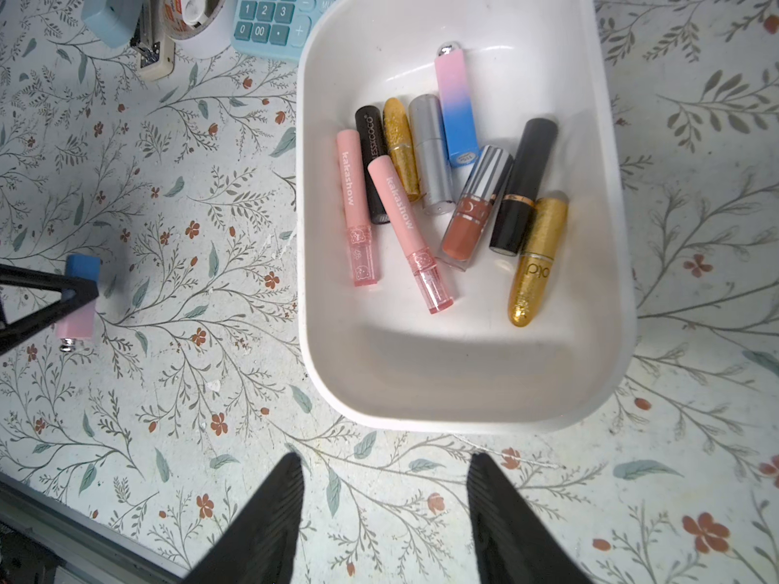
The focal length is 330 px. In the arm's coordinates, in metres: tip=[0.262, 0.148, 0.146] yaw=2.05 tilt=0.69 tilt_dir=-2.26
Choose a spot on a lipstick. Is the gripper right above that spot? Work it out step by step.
Lipstick: at (421, 262)
Spot straight below the gripper: (436, 420)
Error right in the image ≈ -0.016 m
Error up in the image ≈ 0.085 m
Image right, in the arm's axes = (cos(yaw), sin(yaw)) = (cos(2.05), sin(2.05)) = (-0.461, 0.887)
Image up, in the arm's axes = (-sin(yaw), cos(yaw)) = (-0.887, -0.461)
Move = error right × image right + error up × image up = -0.016 × (-0.461, 0.887) + 0.085 × (-0.887, -0.461) = (-0.068, -0.053) m
New position = tip + move = (0.262, 0.148) + (-0.068, -0.053) = (0.194, 0.095) m
Length of the move = √((-0.068)² + (-0.053)²) = 0.086 m
Lined up (within 0.02 m)? 0.086 ≥ 0.02, so no
